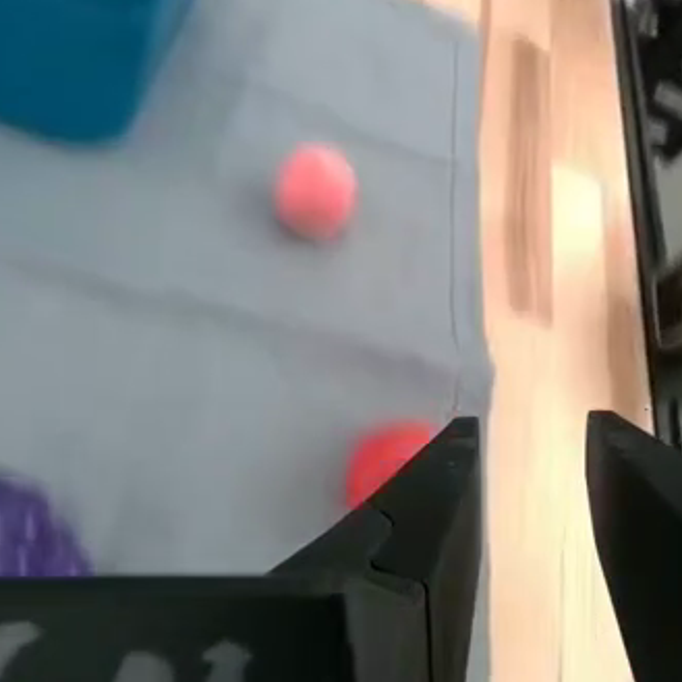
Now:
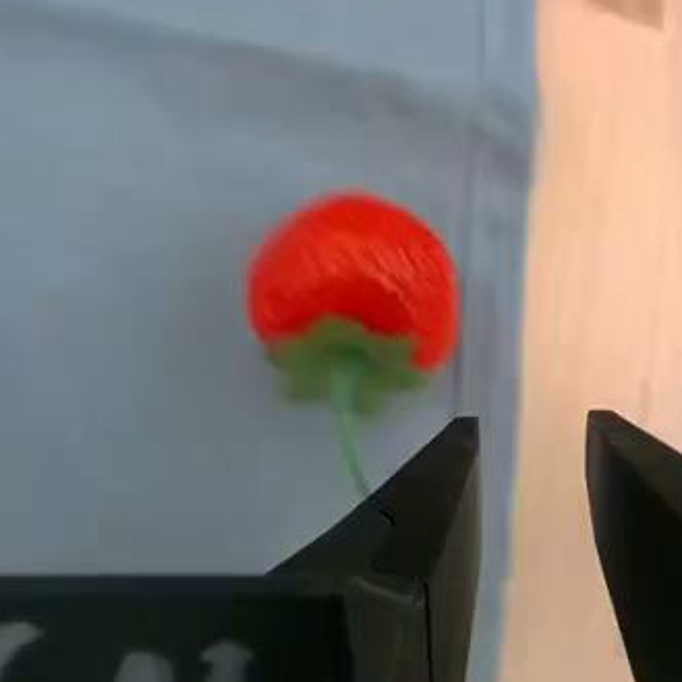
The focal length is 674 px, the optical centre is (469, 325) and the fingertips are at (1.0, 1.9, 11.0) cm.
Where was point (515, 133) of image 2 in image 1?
[481, 388]
